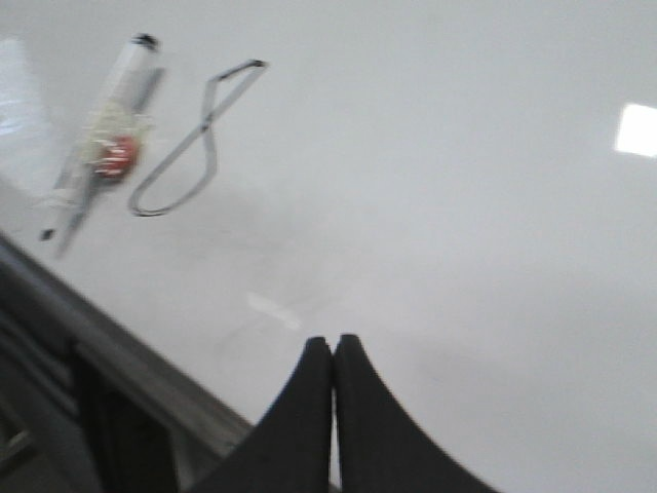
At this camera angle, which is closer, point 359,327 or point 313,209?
point 359,327

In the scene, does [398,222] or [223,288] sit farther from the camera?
[223,288]

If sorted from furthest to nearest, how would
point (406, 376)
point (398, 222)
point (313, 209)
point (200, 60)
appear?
point (200, 60)
point (313, 209)
point (398, 222)
point (406, 376)

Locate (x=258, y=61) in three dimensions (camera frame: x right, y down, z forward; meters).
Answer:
(-0.043, -0.102, 0.293)

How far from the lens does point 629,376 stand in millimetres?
167

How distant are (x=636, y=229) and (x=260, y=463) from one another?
0.540 feet

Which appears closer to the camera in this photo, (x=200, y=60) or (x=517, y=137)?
(x=517, y=137)

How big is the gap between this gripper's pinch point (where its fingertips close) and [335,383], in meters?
0.028

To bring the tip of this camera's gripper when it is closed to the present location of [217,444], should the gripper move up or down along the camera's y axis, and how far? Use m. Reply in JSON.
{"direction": "down", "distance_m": 0.061}

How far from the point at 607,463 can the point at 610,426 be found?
0.45 inches

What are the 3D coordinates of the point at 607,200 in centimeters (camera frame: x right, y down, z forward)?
(10.0, -1.3, 18.5)

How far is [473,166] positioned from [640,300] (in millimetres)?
79

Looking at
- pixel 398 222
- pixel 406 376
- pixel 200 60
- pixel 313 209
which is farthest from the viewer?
pixel 200 60

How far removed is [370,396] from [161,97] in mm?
293

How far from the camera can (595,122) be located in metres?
0.195

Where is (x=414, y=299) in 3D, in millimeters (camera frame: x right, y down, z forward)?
(34, 26, 207)

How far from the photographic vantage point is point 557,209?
0.192 meters

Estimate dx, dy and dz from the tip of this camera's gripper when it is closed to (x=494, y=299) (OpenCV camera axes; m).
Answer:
(0.061, -0.007, 0.076)

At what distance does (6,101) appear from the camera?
17.04 inches

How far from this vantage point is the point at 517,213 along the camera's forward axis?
19.9 centimetres

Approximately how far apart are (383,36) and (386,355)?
158 mm

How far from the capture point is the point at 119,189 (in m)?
0.318

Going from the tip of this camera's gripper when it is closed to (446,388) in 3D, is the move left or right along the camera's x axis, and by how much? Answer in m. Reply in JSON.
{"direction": "right", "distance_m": 0.042}

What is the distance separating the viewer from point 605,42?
0.663 feet

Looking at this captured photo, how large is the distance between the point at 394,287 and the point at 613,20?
139 mm

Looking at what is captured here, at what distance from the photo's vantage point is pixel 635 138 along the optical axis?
0.187 m

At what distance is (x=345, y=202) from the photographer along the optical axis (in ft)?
0.778
